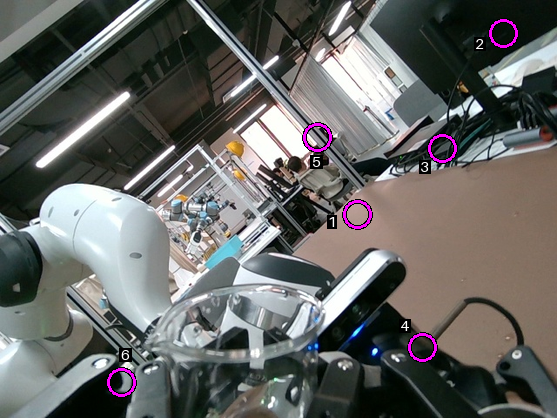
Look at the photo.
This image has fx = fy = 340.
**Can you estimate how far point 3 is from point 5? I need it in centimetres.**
Around 54.2cm.

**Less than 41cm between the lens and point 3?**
No.

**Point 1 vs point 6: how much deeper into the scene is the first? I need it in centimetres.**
Around 106.5cm.

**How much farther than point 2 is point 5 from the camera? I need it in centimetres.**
Around 63.4cm.

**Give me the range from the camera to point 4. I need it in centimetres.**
Around 16.9cm.

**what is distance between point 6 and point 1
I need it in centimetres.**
Around 111.1cm.

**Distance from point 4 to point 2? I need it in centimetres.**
Around 87.6cm.

